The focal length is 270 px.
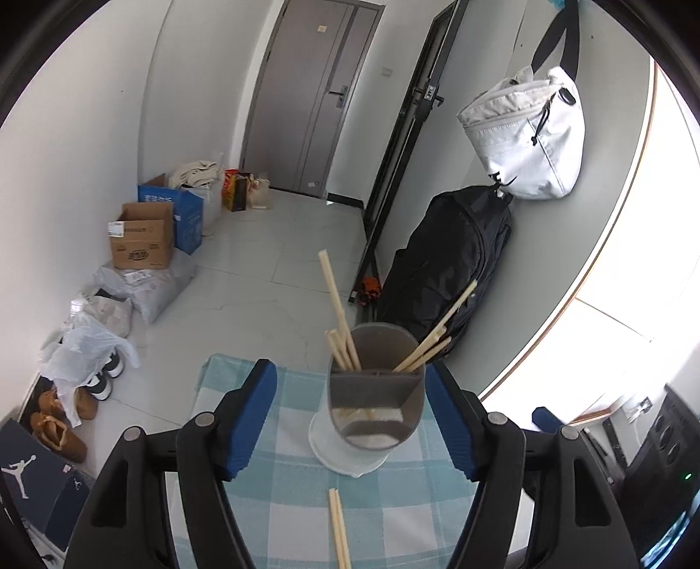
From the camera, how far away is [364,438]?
25.8 cm

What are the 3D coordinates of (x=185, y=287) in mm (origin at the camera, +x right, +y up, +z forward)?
(-722, 53, 1031)

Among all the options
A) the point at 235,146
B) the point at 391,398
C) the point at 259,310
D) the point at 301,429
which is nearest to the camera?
the point at 391,398

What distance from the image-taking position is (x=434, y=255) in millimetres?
542

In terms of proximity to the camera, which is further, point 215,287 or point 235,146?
point 235,146

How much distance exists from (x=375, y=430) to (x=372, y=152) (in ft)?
7.81

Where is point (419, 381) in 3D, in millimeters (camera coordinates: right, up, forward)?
(79, -92, 288)

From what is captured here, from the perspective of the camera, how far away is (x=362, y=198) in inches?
95.87

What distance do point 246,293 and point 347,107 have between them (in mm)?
1840

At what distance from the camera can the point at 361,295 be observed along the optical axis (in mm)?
1268

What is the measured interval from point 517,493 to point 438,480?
36.3cm

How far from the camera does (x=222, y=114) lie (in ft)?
4.95

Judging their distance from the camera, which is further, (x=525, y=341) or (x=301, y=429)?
(x=525, y=341)

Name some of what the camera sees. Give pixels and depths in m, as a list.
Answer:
- grey divided plastic utensil holder (376, 390): 0.285 m
- checked cloth (280, 473): 0.282 m

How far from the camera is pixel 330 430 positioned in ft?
0.83

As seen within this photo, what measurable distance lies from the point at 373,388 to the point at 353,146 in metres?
2.34

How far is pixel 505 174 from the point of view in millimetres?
384

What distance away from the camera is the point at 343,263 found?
5.177ft
